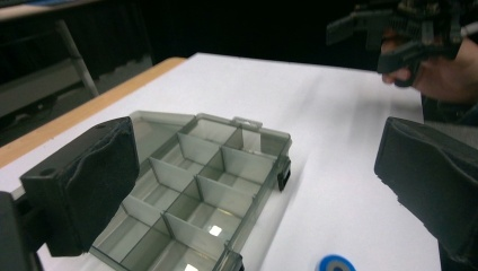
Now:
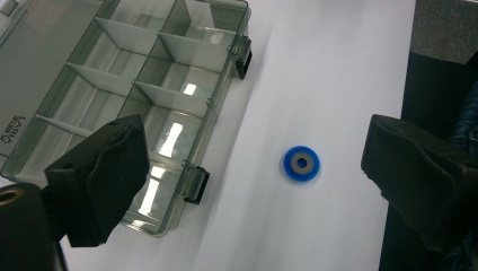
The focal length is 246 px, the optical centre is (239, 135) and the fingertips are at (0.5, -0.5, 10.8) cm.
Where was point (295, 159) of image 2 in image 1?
[331, 267]
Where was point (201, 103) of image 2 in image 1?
[246, 198]
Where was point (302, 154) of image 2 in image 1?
[338, 262]
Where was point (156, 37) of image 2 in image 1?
[217, 150]
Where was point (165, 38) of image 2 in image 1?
[224, 151]
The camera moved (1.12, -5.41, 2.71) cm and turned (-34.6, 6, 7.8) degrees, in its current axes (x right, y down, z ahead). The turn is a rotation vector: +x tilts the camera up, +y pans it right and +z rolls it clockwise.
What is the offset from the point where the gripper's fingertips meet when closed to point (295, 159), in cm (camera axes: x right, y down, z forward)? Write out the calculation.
Same point in image 1: (331, 267)
Lens distortion: small
Without the rotation = (331, 267) rotated by (34.6, -6, -7.8) degrees = (300, 96)
Parallax in y = 96 - 159 = -63 px
Pixels from centre = 96 - 135 = -39 px
Depth = (focal length * move down - pixels from centre * move ahead) / parallax = (246 * (-5.41) - (-39) * 2.71) / (-63) = (-1330.86 - (-105.69)) / (-63) = -1225.17 / (-63) = 19.4 cm
Right of the camera = (x - centre x) * depth / focal length = (295 - 239) * 19.4 / 246 = 4.4 cm
Down from the camera = (y - centre y) * depth / focal length = (159 - 135) * 19.4 / 246 = 1.9 cm
From the fingertips = (right, down, depth) - fingertips = (4.4, 1.9, 19.4) - (0.5, -0.5, 10.8) = (3.9, 2.4, 8.6) cm
Between the fingers? no
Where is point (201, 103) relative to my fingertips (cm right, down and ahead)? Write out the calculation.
Same point in image 1: (246, 198)
Lens distortion: small
Without the rotation = (246, 198) rotated by (34.6, -6, -7.8) degrees = (217, 45)
Parallax in y = 45 - 103 = -58 px
Pixels from centre = 45 - 135 = -90 px
Depth = (focal length * move down - pixels from centre * move ahead) / parallax = (246 * (-5.41) - (-90) * 2.71) / (-58) = (-1330.86 - (-243.9)) / (-58) = -1086.96 / (-58) = 18.7 cm
Right of the camera = (x - centre x) * depth / focal length = (201 - 239) * 18.7 / 246 = -2.9 cm
Down from the camera = (y - centre y) * depth / focal length = (103 - 135) * 18.7 / 246 = -2.4 cm
From the fingertips = (right, down, depth) - fingertips = (-2.9, -2.4, 18.7) - (0.5, -0.5, 10.8) = (-3.4, -1.9, 7.9) cm
Between the fingers? no
